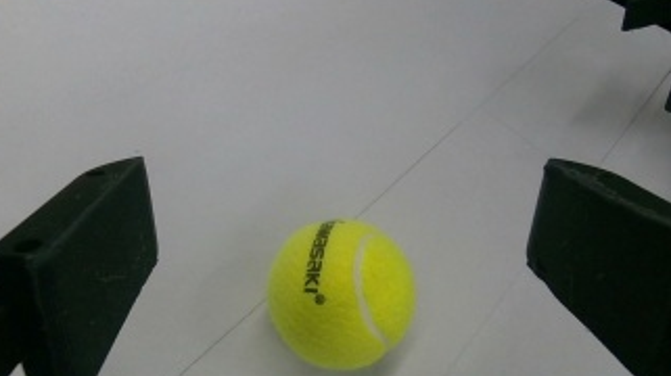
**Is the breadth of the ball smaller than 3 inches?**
Yes

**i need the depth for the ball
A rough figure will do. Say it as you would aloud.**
Seven inches

